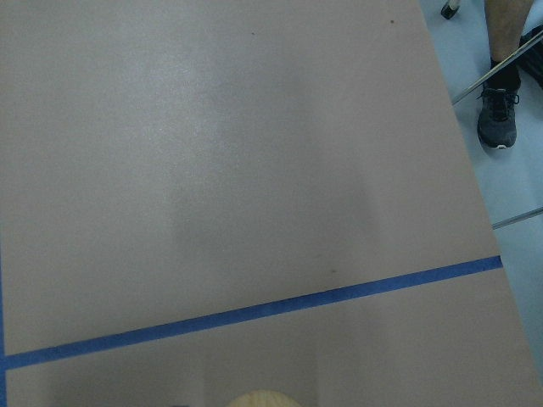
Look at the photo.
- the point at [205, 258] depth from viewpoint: 32 cm
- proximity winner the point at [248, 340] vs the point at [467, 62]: the point at [248, 340]
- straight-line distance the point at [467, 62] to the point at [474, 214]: 123 cm
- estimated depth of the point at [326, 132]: 35 cm
